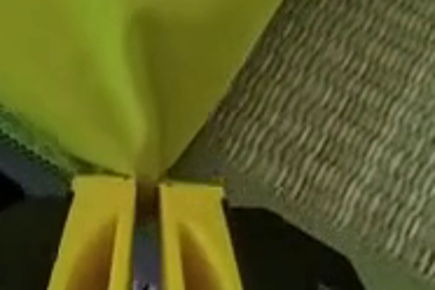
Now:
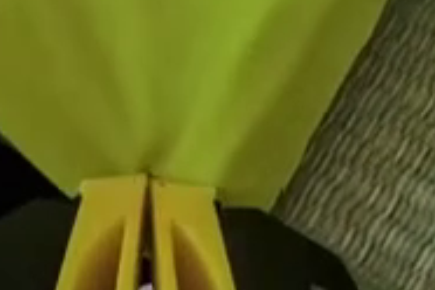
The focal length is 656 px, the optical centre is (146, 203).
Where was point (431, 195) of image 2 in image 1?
[355, 134]
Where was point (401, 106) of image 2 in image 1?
[323, 60]
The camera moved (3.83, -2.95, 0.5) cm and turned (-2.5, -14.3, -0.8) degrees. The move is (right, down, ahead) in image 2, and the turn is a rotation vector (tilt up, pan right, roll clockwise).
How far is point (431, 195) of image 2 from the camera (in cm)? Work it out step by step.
Same point in image 1: (355, 134)
Lens distortion: too large to triangulate
Depth by eye ≈ 19.4 cm
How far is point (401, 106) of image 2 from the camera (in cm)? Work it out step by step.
Same point in image 1: (323, 60)
Lens distortion: too large to triangulate
Depth by eye ≈ 20.2 cm
